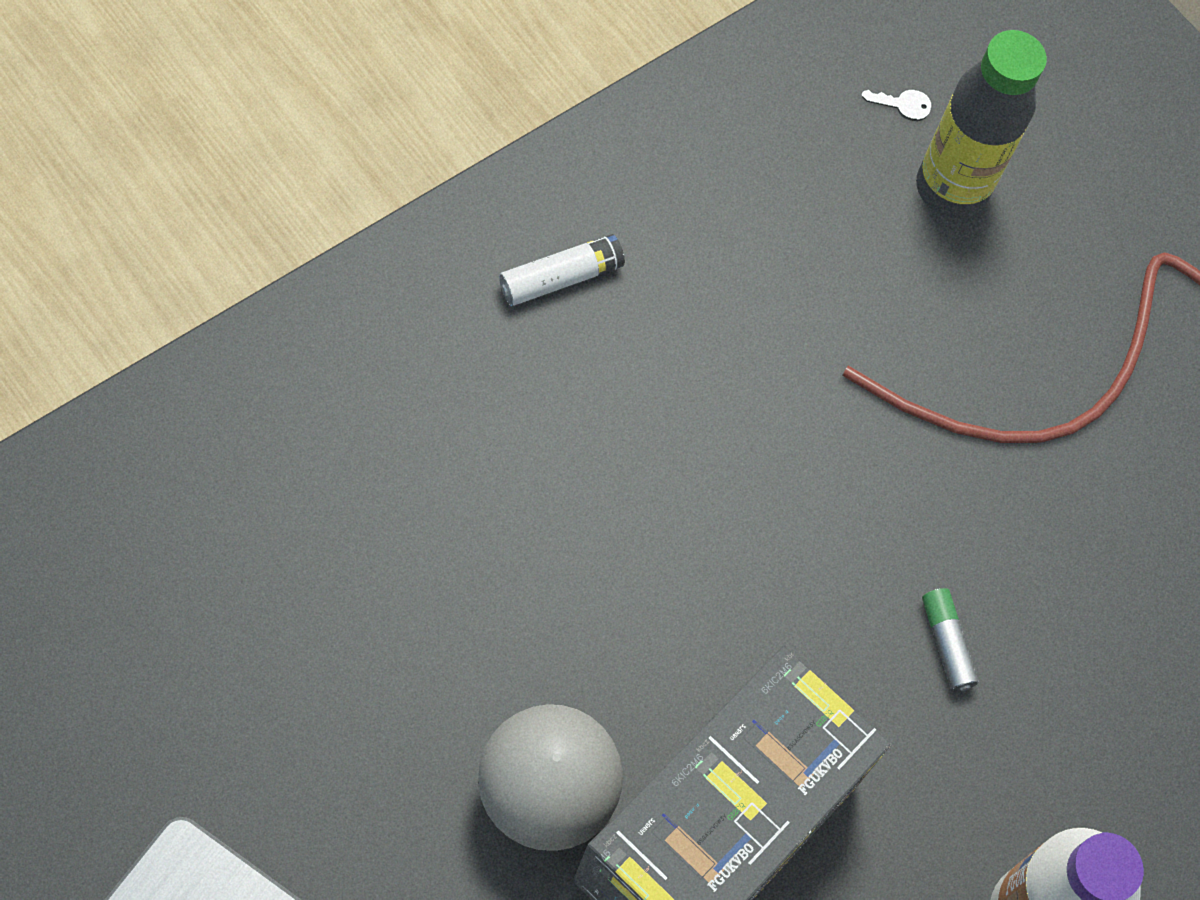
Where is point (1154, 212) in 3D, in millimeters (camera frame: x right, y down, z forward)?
(309, -132, 1163)

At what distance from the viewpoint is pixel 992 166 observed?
3.612ft

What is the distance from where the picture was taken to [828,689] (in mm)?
950

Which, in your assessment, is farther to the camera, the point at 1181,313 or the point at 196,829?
the point at 1181,313

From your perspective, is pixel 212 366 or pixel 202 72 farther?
pixel 202 72

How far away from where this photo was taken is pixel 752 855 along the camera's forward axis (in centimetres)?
91.5

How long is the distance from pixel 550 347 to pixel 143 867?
33.5 cm

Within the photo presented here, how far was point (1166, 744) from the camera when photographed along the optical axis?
1036mm

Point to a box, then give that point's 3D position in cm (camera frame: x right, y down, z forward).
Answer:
(737, 794), at (6.1, 15.3, 92.6)

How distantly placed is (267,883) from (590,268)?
0.358 metres

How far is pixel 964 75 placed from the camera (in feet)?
3.534

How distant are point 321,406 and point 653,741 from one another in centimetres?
24.0

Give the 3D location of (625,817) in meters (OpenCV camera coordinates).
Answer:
(0.011, 0.161, 0.916)

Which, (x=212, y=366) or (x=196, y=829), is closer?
(x=196, y=829)

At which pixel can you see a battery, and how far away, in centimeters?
[950, 640], 103.1 centimeters

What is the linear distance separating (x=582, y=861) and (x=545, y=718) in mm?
66

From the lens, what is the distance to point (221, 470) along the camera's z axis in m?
1.044

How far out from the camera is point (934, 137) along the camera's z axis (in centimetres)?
111.9

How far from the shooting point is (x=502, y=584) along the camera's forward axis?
1.034 m
